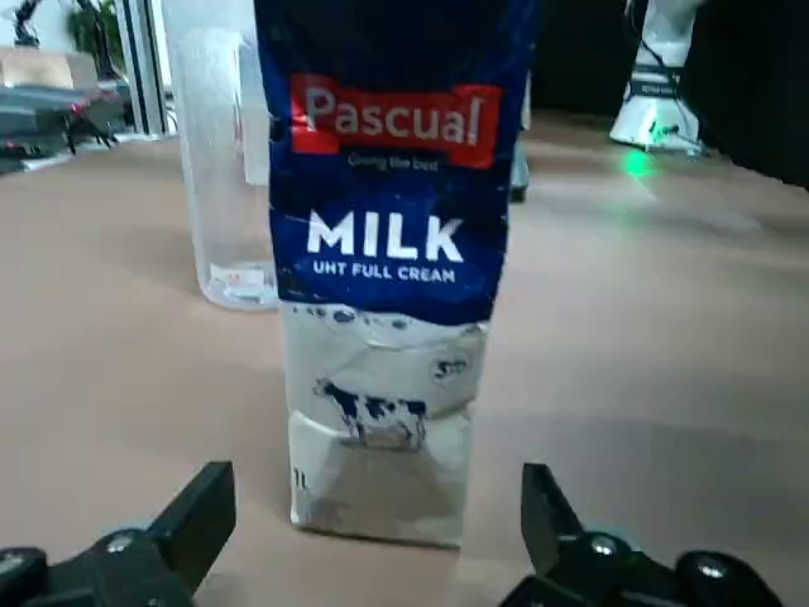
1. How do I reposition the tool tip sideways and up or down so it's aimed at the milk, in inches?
right 0.1, up 2.4
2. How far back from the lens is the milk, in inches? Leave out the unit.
5.7
